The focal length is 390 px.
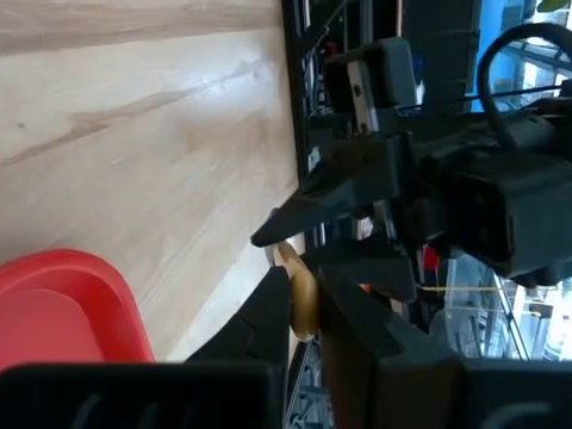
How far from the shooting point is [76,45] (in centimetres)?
20.4

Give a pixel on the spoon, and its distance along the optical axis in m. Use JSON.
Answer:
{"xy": [300, 290], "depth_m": 0.097}

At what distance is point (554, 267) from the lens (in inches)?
7.26

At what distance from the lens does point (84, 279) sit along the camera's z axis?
0.201 m

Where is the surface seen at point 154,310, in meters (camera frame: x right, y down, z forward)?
(-0.098, 0.071, 0.280)

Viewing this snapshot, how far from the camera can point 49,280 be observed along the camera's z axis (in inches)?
7.33

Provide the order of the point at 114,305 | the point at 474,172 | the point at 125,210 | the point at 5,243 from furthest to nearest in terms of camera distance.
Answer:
1. the point at 125,210
2. the point at 114,305
3. the point at 474,172
4. the point at 5,243

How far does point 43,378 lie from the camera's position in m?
0.034

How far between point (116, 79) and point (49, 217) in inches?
3.90

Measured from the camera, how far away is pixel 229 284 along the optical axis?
0.407 metres

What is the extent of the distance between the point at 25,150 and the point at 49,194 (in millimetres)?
25

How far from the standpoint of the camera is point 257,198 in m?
0.484

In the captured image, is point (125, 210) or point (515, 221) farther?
point (125, 210)

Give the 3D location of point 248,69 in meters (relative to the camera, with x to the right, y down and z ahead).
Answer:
(-0.044, -0.167, 0.443)

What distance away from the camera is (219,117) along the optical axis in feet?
1.232

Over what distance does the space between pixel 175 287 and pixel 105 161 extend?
0.401 feet

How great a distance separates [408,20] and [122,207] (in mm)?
3950

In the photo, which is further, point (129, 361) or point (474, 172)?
point (129, 361)
